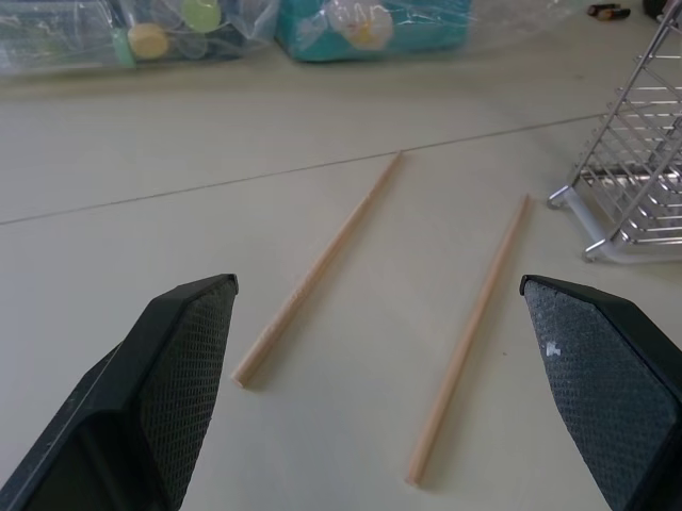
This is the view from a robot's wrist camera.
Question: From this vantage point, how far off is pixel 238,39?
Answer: Seen from the camera, pixel 238,39 lies at a depth of 408 millimetres.

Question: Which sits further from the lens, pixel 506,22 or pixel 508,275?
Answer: Of the two, pixel 508,275 and pixel 506,22, the farther is pixel 506,22.

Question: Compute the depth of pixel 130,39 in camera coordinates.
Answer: The range from the camera to pixel 130,39 is 393 millimetres.

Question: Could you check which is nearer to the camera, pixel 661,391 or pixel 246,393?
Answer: Of pixel 661,391 and pixel 246,393, nearest the camera position is pixel 661,391.

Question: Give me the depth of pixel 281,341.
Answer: Looking through the camera, pixel 281,341 is about 222 millimetres away.

